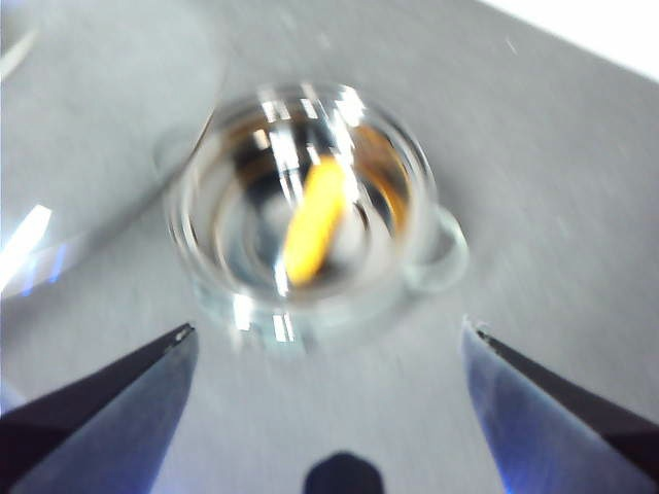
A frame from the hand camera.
Is the corn at 314,220 less than 43 cm from where the fingers end?
[A] Yes [B] No
Answer: A
